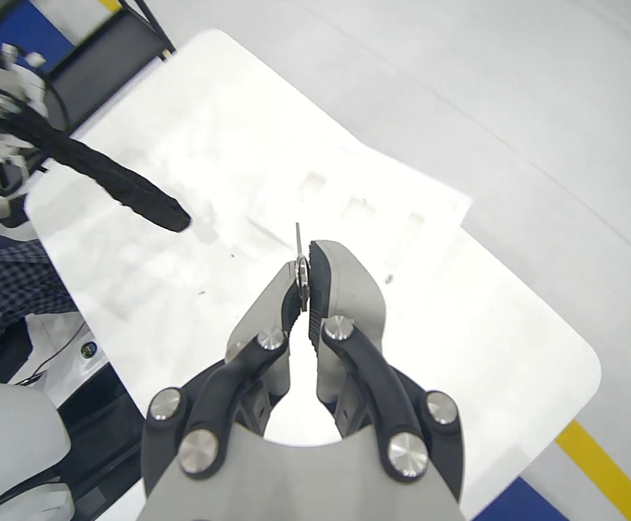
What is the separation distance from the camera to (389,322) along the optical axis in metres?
0.44

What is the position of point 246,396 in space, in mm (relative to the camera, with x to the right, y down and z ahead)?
(-19, 37, 75)

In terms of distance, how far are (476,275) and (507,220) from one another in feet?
2.54

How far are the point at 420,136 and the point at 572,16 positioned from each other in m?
1.02

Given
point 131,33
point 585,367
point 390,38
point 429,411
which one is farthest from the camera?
point 390,38

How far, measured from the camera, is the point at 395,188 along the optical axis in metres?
0.44

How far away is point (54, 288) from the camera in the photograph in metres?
0.73

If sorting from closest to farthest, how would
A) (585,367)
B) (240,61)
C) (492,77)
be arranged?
1. (585,367)
2. (240,61)
3. (492,77)

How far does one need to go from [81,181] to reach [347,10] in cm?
151.7

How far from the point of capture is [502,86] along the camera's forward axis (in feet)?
3.75

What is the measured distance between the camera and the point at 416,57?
48.82 inches

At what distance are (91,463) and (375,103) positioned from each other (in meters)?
1.60

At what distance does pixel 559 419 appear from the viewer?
375 mm

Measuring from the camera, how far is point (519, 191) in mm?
1039

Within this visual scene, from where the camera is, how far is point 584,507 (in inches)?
31.26

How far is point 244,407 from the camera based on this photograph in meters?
0.07

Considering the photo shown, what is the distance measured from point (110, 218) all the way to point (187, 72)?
359 millimetres

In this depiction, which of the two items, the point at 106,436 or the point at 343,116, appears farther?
the point at 343,116

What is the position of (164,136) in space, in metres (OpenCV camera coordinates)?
(-0.318, -0.258, 0.567)

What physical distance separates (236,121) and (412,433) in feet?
2.00

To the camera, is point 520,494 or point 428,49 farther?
point 428,49

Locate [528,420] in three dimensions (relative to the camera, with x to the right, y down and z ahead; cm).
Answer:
(30.8, 23.2, 38.1)

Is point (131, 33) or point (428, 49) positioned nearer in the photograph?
point (131, 33)
